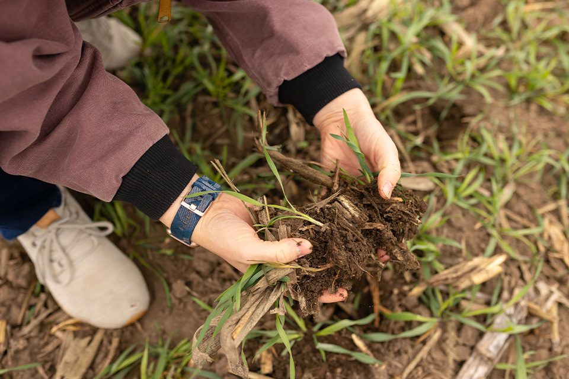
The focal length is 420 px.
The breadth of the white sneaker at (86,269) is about 4.0 inches.
